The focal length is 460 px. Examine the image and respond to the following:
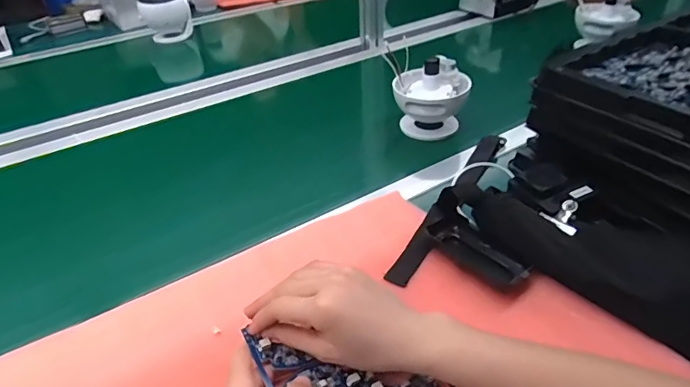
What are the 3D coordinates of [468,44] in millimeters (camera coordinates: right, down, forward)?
(366, -444, 1354)

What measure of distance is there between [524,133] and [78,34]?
1.220 m

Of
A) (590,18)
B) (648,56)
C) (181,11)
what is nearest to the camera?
(648,56)

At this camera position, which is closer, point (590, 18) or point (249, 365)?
point (249, 365)

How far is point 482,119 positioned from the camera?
1.481 m

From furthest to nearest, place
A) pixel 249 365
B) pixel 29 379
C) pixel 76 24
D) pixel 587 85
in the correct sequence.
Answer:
pixel 76 24, pixel 587 85, pixel 29 379, pixel 249 365

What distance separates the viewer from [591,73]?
1.868 feet

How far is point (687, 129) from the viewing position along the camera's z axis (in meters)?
0.438

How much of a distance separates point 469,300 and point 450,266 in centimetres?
4.0

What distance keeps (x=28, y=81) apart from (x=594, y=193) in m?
1.365

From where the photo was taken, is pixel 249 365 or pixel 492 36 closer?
pixel 249 365

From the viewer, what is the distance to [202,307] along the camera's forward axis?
459mm

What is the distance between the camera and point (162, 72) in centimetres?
126.5

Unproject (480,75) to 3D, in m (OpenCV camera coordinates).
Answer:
(0.414, -0.361, 1.398)

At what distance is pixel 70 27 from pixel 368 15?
33.33 inches

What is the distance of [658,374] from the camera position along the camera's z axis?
0.316 m

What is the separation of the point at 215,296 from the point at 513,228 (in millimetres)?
312

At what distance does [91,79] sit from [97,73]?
0.092 ft

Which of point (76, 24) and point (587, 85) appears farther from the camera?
point (76, 24)

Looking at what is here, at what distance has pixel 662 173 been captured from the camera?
0.471 m

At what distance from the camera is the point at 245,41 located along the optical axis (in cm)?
176.2

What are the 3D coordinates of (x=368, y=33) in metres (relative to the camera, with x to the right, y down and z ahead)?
(0.054, -0.366, 1.046)

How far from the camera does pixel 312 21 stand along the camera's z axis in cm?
158.2
